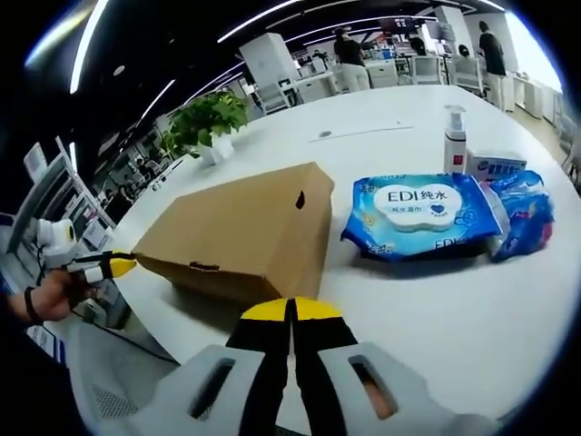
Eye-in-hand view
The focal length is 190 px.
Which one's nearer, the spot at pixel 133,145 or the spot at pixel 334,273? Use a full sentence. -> Of the spot at pixel 133,145 and the spot at pixel 334,273, the one in front from the camera's view is the spot at pixel 334,273.
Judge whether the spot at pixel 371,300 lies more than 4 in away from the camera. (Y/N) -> Y
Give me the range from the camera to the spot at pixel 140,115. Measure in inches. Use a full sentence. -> The z-distance from the camera to the spot at pixel 140,115 is 144.7 in.
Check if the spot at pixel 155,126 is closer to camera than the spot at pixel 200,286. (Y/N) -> N
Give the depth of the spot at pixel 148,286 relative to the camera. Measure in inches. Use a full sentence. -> From the viewpoint of this photo, the spot at pixel 148,286 is 12.9 in away.
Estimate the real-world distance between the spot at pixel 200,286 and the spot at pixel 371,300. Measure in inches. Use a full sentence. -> The spot at pixel 200,286 and the spot at pixel 371,300 sit about 7.2 in from each other.
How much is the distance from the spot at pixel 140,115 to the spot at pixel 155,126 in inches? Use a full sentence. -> The vector from the spot at pixel 140,115 to the spot at pixel 155,126 has a length of 28.9 in.
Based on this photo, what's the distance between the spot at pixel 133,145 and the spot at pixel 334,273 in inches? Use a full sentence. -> The segment joining the spot at pixel 133,145 and the spot at pixel 334,273 has a length of 262.0 in.
